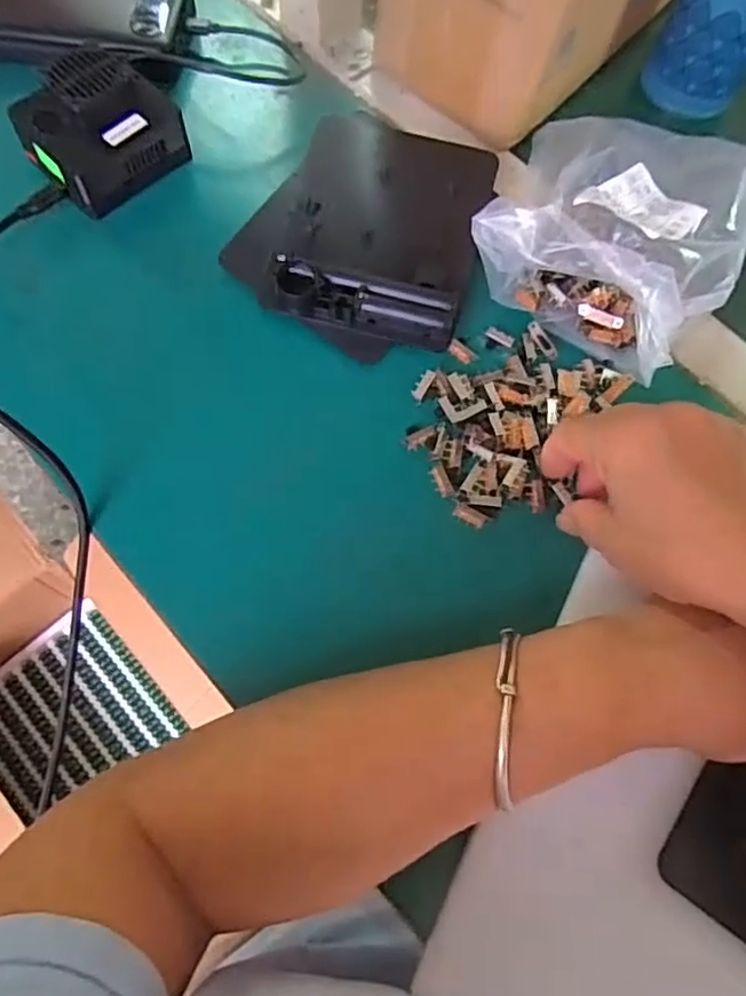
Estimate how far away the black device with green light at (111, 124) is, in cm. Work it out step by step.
Edges: (48, 69), (159, 181)
True span ~ 9.4 cm
Apparent span = sqrt((159 - 48)**2 + (181 - 69)**2) = 158 px
Focal length ~ 670 px
Depth = focal length * true span / apparent span = 670 * 9.4 / 158 = 39.9 cm
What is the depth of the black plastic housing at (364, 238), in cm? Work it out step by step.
Edges: (239, 231), (467, 294)
True span ~ 13.7 cm
Apparent span = sqrt((467 - 239)**2 + (294 - 231)**2) = 237 px
Depth = focal length * true span / apparent span = 670 * 13.7 / 237 = 38.7 cm
